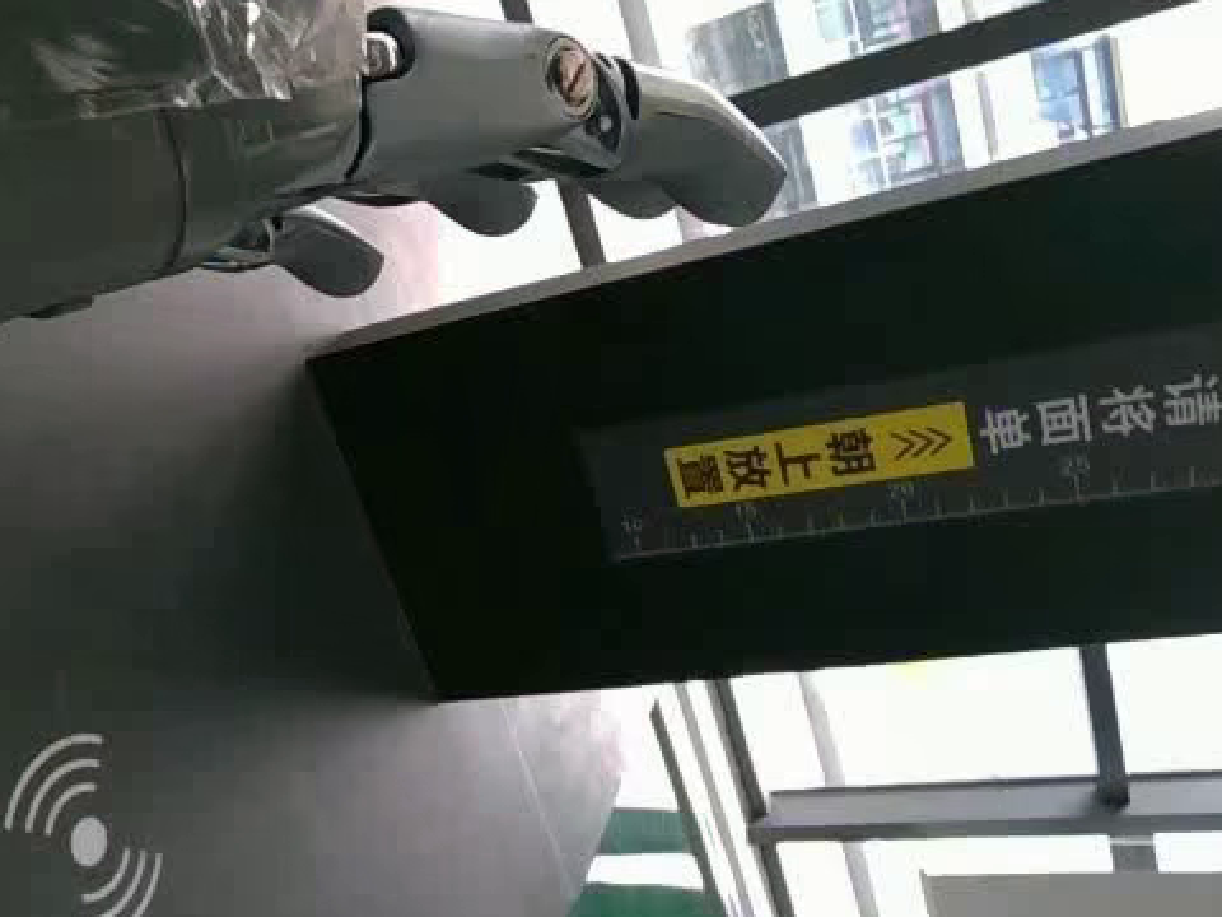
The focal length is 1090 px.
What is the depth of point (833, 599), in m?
0.35
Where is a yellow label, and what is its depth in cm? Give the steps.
Position in the image: (884, 447)
Edge pixels: (670, 478), (967, 434)
Span in the image = √((967 − 670)² + (478 − 434)²) = 300 px
Physical span ≈ 9.0 cm
Distance = focal length × physical span ÷ span in the image = 1090 × 9.0 ÷ 300 = 32.7 cm
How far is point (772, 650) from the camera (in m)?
0.36
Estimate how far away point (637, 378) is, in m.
0.35
